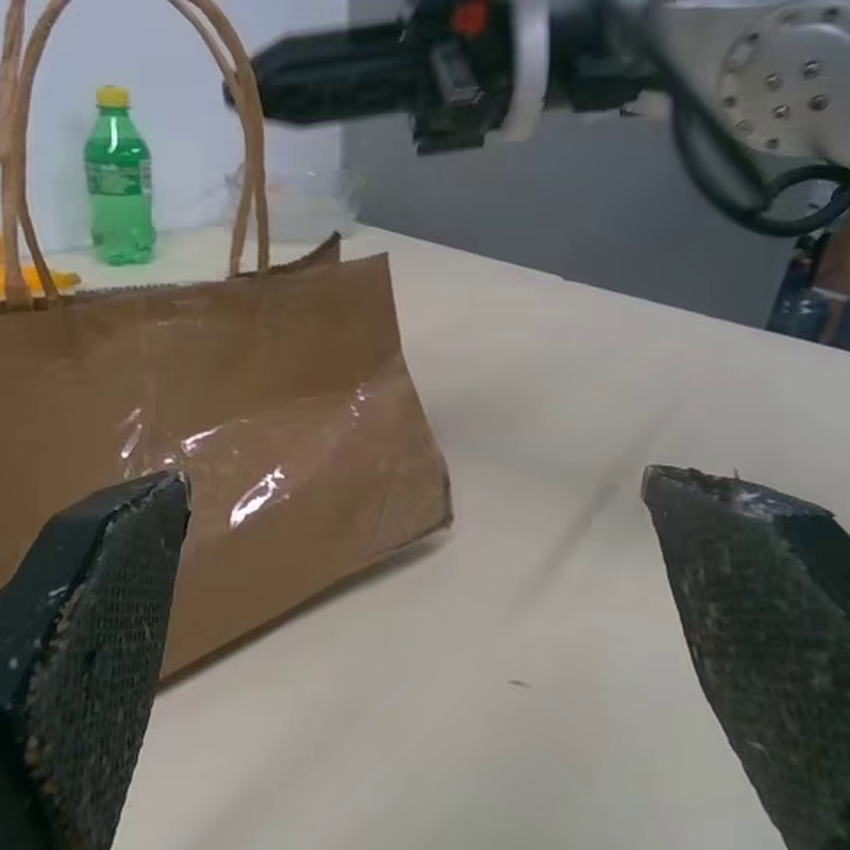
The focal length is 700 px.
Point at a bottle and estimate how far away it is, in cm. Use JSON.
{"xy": [119, 163], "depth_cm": 64.5}
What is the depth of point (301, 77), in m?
0.253
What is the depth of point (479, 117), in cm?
26.6
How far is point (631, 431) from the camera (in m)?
0.435
